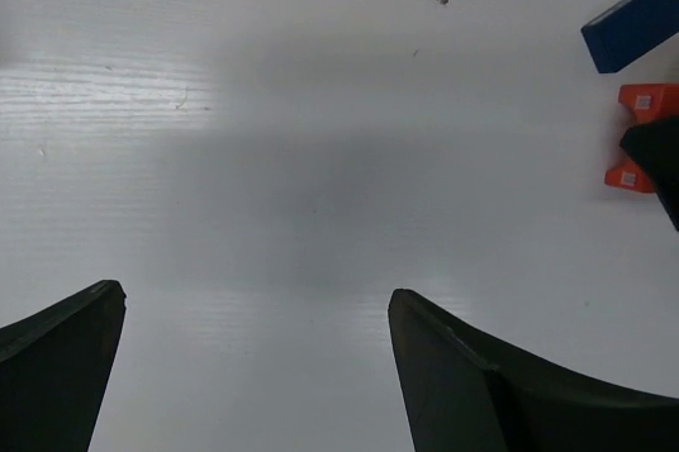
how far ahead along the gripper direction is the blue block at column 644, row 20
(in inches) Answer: Approximately 7.2 inches
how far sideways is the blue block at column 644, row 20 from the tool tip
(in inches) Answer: Right: 8.1 inches
